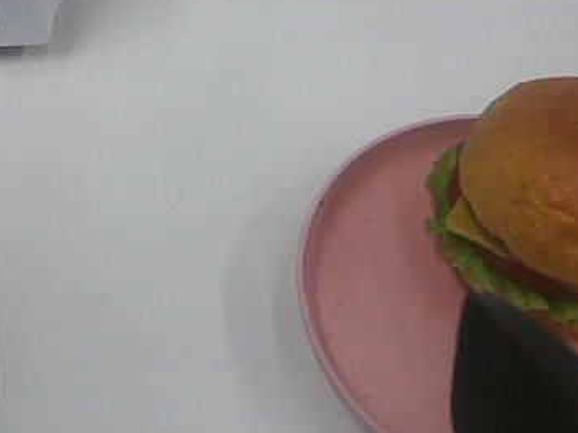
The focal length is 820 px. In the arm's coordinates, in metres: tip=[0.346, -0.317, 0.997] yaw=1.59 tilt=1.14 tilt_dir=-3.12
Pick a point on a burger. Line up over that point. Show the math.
Burger: at (573, 198)
Going straight down, the gripper lands: below the image
Error right in the image ≈ 0.142 m
Error up in the image ≈ 0.152 m
Image right, in the arm's axes = (cos(yaw), sin(yaw)) = (cos(1.59), sin(1.59)) = (-0.019, 1.000)
Image up, in the arm's axes = (-sin(yaw), cos(yaw)) = (-1.000, -0.019)
Move = error right · image right + error up · image up = 0.142 · (-0.019, 1.000) + 0.152 · (-1.000, -0.019) = (-0.155, 0.139) m
Goal = tip + move = (0.346, -0.317) + (-0.155, 0.139) = (0.191, -0.178) m
Distance to move = √((-0.155)² + 0.139²) = 0.208 m
Already lined up (within 0.02 m)? 0.208 ≥ 0.02, so no
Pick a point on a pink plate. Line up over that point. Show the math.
Pink plate: at (372, 310)
Going straight down, the gripper lands: below the image
Error right in the image ≈ 0.072 m
Error up in the image ≈ 0.154 m
Image right, in the arm's axes = (cos(yaw), sin(yaw)) = (cos(1.59), sin(1.59)) = (-0.019, 1.000)
Image up, in the arm's axes = (-sin(yaw), cos(yaw)) = (-1.000, -0.019)
Move = error right · image right + error up · image up = 0.072 · (-0.019, 1.000) + 0.154 · (-1.000, -0.019) = (-0.155, 0.069) m
Goal = tip + move = (0.346, -0.317) + (-0.155, 0.069) = (0.191, -0.248) m
Distance to move = √((-0.155)² + 0.069²) = 0.170 m
Already lined up (within 0.02 m)? 0.170 ≥ 0.02, so no
